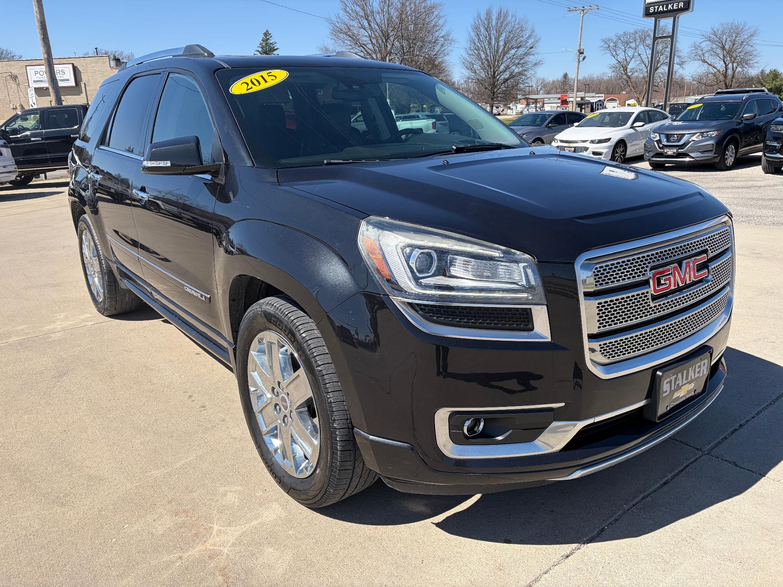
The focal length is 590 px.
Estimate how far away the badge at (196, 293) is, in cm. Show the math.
Edge pixels: (183, 285), (211, 300)
Actual size ~ 13.8 cm
Size in pixels = sqrt((211 - 183)**2 + (300 - 285)**2) = 32 px
Distance from the camera = focal length * actual size / size in pixels = 590 * 13.8 / 32 = 254.4 cm
